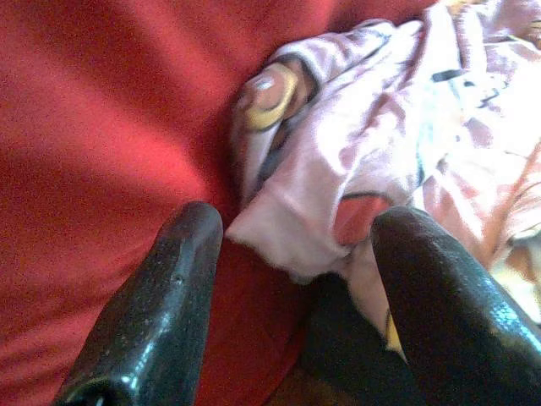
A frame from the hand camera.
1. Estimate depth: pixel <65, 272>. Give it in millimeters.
197 millimeters
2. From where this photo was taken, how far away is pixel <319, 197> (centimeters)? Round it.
27 centimeters
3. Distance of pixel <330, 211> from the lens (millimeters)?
276 millimeters
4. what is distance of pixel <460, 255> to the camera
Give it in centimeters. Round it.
7 centimeters
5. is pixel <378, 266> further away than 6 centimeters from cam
Yes
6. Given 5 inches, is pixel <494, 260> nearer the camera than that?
No
